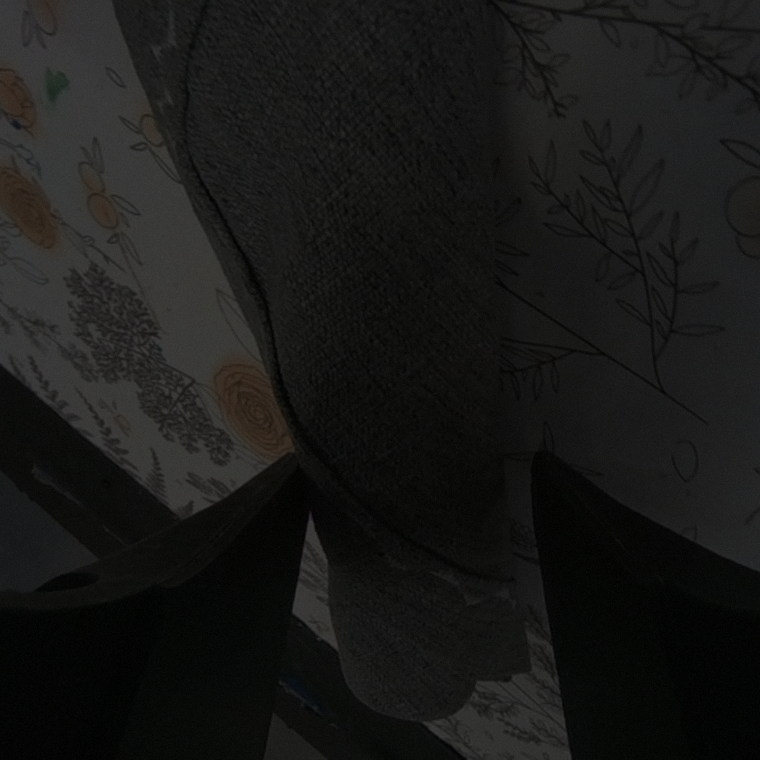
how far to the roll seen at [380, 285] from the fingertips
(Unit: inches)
2.2
